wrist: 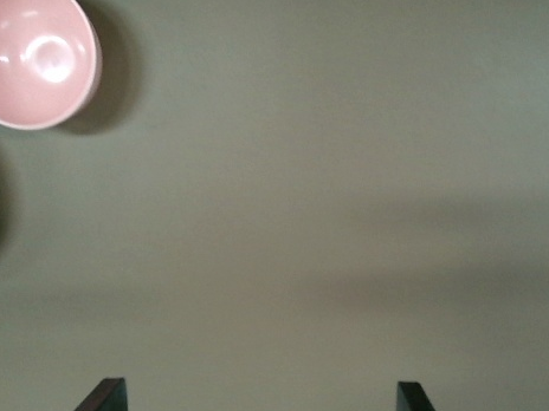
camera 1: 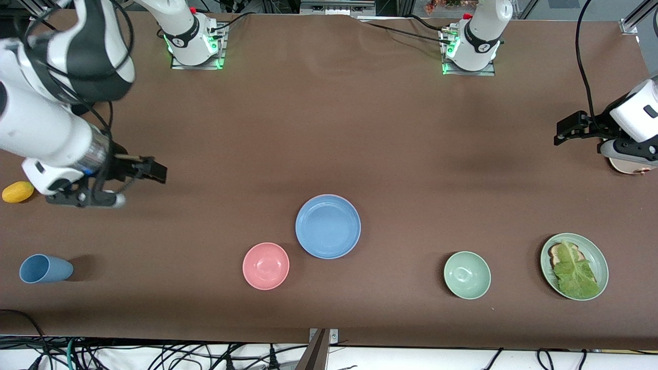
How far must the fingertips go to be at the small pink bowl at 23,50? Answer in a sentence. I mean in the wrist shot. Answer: The gap is 44.5 cm.
